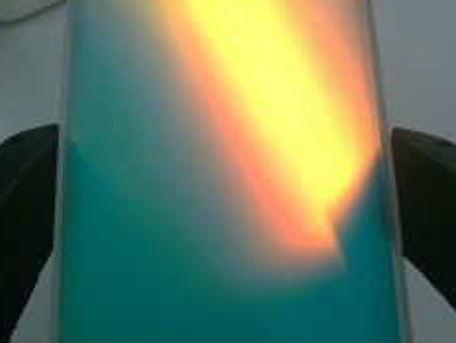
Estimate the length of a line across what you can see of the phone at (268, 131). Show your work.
Real size ≈ 6.2 cm
Edges: (65, 131), (384, 131)
Size in pixels = 384 − 65 = 319 px
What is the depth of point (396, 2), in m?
0.271
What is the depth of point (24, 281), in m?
0.073
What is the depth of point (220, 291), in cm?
7.4
